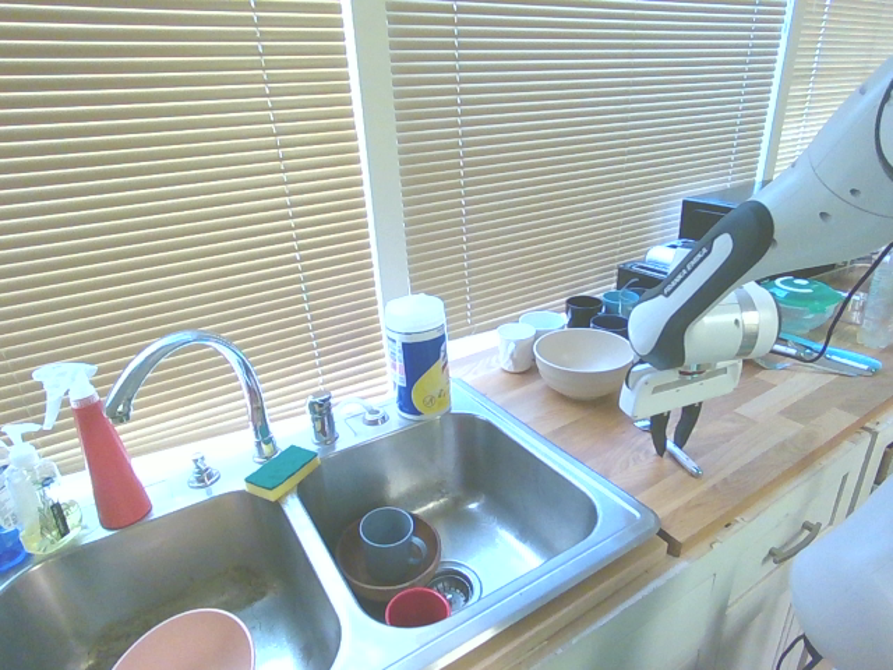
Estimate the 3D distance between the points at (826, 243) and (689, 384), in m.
0.37
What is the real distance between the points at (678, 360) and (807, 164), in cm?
25.5
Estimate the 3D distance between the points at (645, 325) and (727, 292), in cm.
11.4
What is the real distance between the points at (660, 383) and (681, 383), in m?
0.04
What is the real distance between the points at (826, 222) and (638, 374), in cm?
35.6
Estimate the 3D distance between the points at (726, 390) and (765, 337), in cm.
22.3
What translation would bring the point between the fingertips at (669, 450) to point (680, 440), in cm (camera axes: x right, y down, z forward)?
1.8, -1.6, -0.1
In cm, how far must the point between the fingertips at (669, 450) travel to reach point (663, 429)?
6.6
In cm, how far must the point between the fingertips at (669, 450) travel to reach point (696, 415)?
7.5
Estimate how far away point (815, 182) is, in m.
0.47
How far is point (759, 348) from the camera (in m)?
0.66
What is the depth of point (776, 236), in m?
0.50
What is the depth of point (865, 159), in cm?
42.3
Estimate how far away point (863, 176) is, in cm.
43.0
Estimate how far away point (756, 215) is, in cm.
50.7
